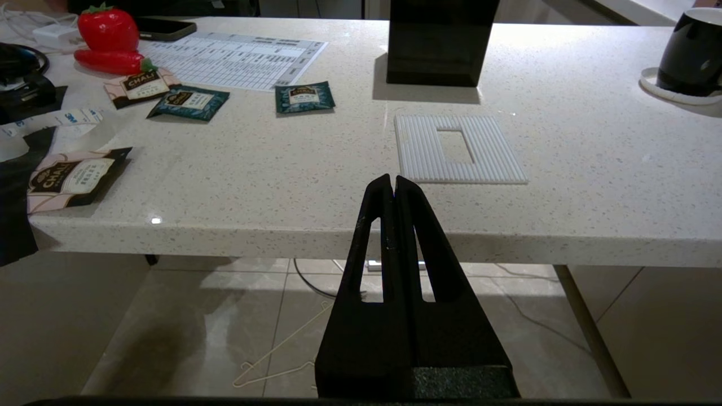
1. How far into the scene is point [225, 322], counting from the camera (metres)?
Roughly 1.194 m.
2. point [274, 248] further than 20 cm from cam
Yes.
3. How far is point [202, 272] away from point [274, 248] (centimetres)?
Roughly 113.7 cm.
